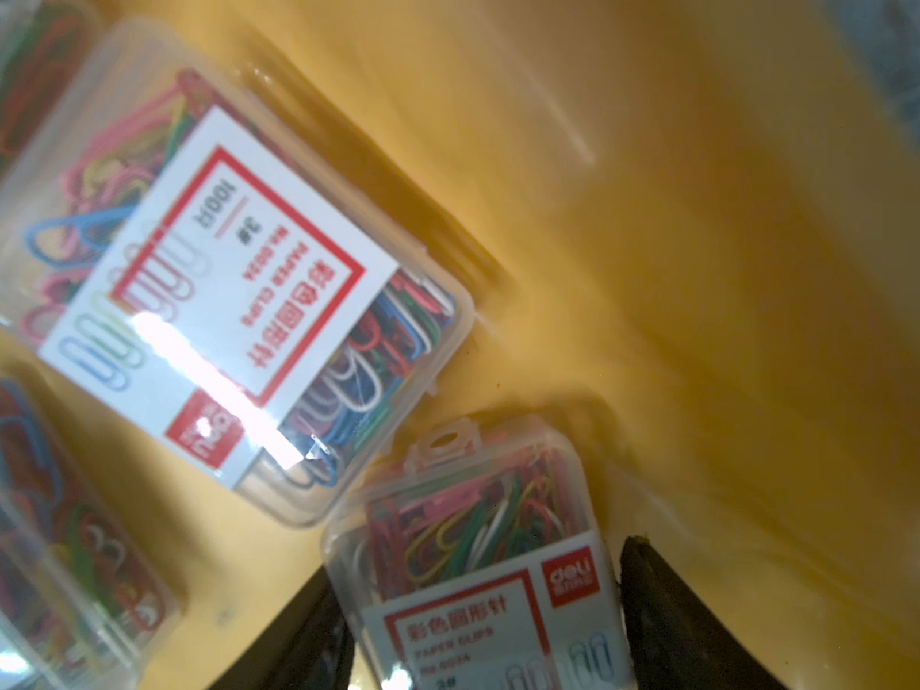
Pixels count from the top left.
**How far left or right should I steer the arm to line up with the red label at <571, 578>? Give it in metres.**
Right by 0.016 metres.

